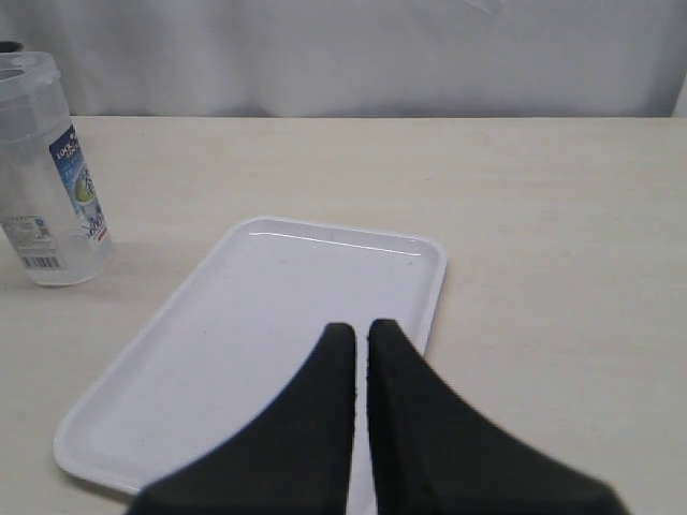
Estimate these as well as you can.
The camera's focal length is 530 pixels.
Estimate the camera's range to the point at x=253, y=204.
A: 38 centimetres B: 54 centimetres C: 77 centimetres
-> B
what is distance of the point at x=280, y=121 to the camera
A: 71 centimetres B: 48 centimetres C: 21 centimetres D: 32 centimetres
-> A
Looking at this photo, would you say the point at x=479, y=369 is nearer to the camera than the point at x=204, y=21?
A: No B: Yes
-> B
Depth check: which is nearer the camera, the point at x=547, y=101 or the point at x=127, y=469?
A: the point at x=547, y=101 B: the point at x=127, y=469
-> B
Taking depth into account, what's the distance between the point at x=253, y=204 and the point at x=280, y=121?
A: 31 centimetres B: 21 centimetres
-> B
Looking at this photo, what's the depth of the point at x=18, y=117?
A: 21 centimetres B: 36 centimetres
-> B
